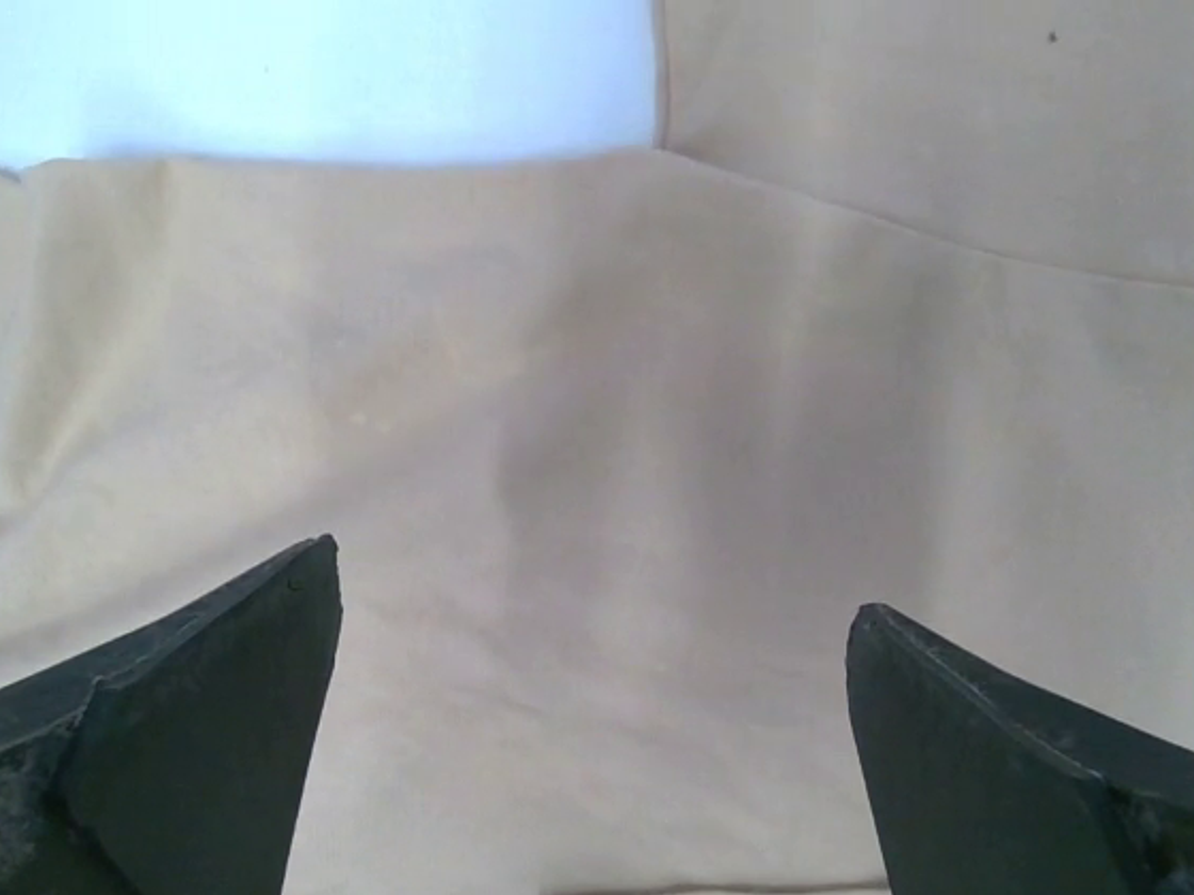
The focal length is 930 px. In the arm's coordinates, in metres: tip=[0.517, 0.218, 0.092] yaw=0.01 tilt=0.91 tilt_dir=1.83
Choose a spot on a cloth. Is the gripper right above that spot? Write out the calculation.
Cloth: pixel (998, 346)
Where the gripper would land: (677, 585)
Error right in the picture ~ 0.070 m
Error up in the picture ~ 0.052 m
Picture right, in the arm's axes = (cos(yaw), sin(yaw)) = (cos(0.01), sin(0.01)) = (1.000, 0.010)
Picture up, in the arm's axes = (-sin(yaw), cos(yaw)) = (-0.010, 1.000)
Move = error right * picture right + error up * picture up = 0.070 * (1.000, 0.010) + 0.052 * (-0.010, 1.000) = (0.069, 0.053) m
Target = tip + move = (0.517, 0.218) + (0.069, 0.053) = (0.586, 0.271) m
Distance to move = sqrt(0.069**2 + 0.053**2) = 0.087 m
Lined up (within 0.02 m)? 0.087 >= 0.02, so no
